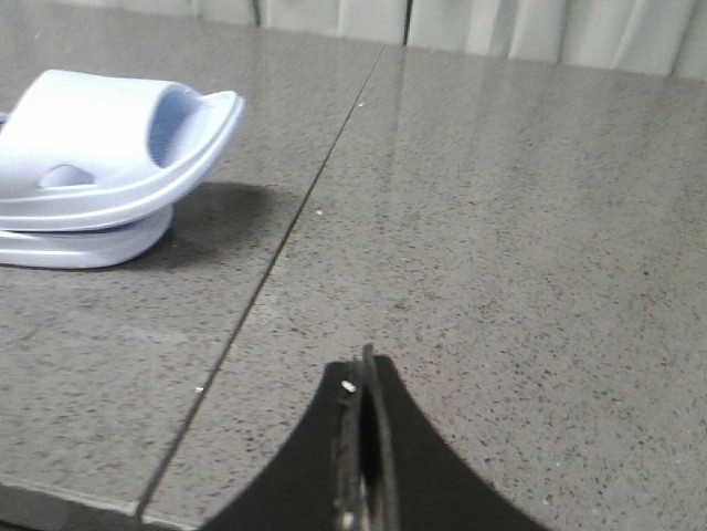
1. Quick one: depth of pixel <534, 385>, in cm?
27.9cm.
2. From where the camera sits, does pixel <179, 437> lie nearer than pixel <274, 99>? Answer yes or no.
Yes.
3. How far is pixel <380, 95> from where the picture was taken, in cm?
57.4cm.
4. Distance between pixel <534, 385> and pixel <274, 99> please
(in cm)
39.5cm.
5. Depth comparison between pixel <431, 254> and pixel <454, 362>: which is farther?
Pixel <431, 254>.
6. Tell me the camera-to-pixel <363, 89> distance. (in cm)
58.9cm.
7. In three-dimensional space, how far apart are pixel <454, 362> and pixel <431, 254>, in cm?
9.3cm.
